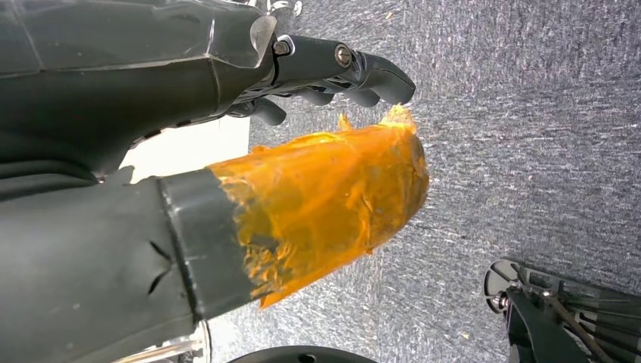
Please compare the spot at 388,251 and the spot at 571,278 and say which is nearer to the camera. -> spot at 571,278
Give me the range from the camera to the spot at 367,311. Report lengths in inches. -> 32.3
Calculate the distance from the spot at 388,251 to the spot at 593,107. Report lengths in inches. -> 18.3
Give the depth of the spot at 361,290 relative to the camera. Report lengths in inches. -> 33.1
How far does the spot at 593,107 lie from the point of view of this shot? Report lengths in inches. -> 18.0
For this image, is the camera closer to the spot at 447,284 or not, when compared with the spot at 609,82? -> no
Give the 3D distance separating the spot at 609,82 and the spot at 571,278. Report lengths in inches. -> 11.1
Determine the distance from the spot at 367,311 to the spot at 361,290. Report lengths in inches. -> 2.1
